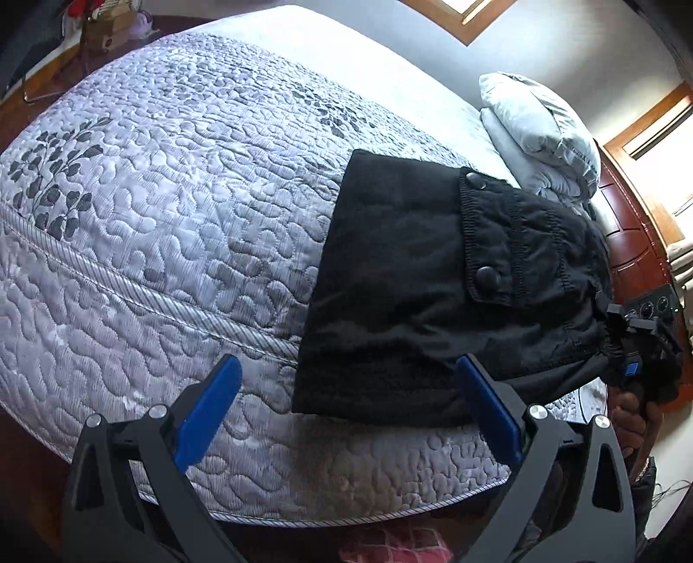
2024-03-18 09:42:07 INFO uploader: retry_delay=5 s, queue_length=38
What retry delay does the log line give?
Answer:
5 s
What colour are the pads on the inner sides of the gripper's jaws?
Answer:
Blue
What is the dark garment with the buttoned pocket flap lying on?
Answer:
The quilted bedspread
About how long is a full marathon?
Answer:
A full marathon is about 42 kilometres, or 26 miles, long.
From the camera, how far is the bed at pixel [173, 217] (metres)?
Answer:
Its depth is about 0.198 m.
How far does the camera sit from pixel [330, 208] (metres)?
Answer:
0.299 m.
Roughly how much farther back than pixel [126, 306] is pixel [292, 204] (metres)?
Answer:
Something like 0.115 m.
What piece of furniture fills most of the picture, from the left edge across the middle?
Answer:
Bed
